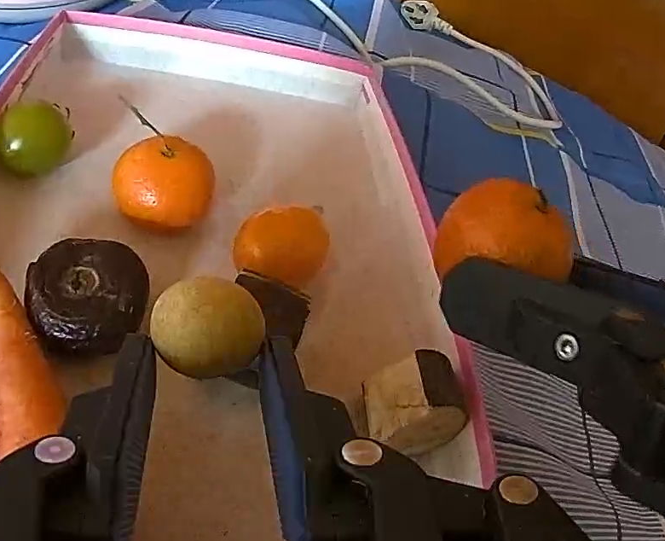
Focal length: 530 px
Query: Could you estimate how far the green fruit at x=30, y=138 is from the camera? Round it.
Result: 7 inches
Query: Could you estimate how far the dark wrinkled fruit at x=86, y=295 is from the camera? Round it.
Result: 6 inches
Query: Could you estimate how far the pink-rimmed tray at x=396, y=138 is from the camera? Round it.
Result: 10 inches
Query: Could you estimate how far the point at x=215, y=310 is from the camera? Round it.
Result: 4 inches
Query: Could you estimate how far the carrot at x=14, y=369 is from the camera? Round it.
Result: 5 inches
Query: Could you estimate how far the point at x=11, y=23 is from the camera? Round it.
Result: 10 inches
